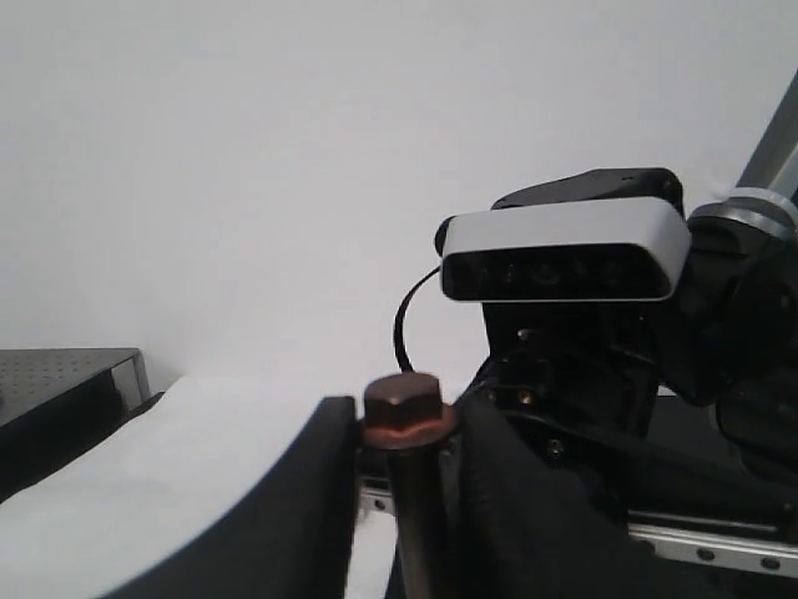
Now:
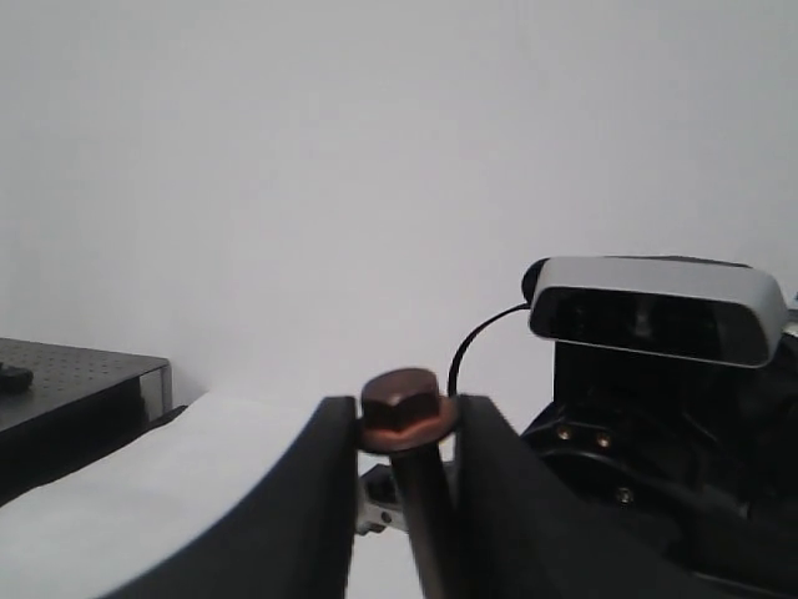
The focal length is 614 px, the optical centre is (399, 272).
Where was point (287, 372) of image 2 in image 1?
[260, 344]
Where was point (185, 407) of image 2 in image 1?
[162, 393]
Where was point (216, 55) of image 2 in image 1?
[136, 27]
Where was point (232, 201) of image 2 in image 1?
[177, 179]
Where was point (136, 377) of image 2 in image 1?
[107, 370]
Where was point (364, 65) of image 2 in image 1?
[292, 20]
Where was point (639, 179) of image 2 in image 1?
[582, 104]
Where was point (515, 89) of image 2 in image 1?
[449, 26]
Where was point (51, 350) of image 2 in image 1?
[16, 355]
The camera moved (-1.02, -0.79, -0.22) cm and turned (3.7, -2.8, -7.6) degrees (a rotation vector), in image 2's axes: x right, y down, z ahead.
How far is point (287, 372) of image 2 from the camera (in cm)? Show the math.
Match in image 1: (260, 344)
Lens distortion: small
With the camera's turn undone = (260, 344) rotated by (-3.7, 2.8, 7.6) degrees = (279, 366)
Shift in x = 279 - 287 = -8 px, too small to triangulate
Estimated depth ≈ 84.6 cm
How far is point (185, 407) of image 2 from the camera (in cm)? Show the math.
Match in image 1: (162, 393)
Lens distortion: small
With the camera's turn undone = (162, 393) rotated by (-3.7, 2.8, 7.6) degrees = (177, 402)
Shift in x = 177 - 185 = -8 px, too small to triangulate
Estimated depth ≈ 87.4 cm
